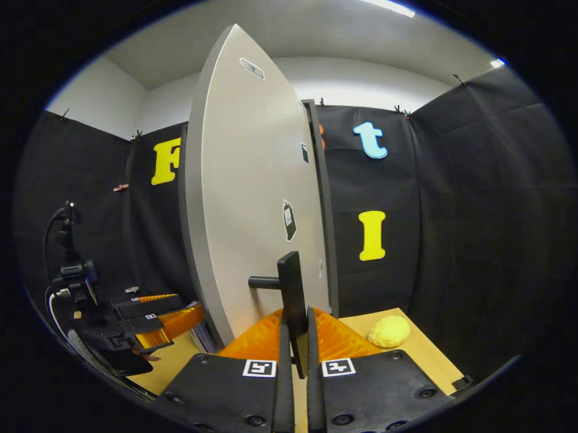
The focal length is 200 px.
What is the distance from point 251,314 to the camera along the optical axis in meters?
0.128

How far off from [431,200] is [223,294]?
3.785ft

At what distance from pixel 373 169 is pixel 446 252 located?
2.180 feet

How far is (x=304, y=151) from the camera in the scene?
1.104 ft

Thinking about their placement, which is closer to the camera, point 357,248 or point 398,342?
point 398,342

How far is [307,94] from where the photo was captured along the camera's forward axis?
1.032m

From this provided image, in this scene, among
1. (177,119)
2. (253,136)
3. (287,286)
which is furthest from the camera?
(177,119)

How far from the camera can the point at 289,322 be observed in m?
0.111

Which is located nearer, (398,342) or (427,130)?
(398,342)

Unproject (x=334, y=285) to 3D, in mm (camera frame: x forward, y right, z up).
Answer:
(392, 99, -174)

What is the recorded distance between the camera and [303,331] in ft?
0.385

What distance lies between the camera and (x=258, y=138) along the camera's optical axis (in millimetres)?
176

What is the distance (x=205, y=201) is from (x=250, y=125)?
10.5 cm

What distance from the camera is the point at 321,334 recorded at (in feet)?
0.304

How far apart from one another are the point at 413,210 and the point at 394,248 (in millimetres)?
278

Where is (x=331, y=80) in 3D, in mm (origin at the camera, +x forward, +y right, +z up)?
(1054, 294, 1125)

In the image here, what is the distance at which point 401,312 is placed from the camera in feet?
2.268

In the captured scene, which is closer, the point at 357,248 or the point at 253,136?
the point at 253,136

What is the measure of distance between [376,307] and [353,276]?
300 millimetres

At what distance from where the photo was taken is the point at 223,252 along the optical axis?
0.117 meters

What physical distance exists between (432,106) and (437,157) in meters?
0.357

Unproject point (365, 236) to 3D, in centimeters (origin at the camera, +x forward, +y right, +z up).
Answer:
(97.4, 41.2, -11.8)

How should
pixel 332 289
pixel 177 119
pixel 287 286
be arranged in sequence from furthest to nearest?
pixel 177 119 > pixel 332 289 > pixel 287 286
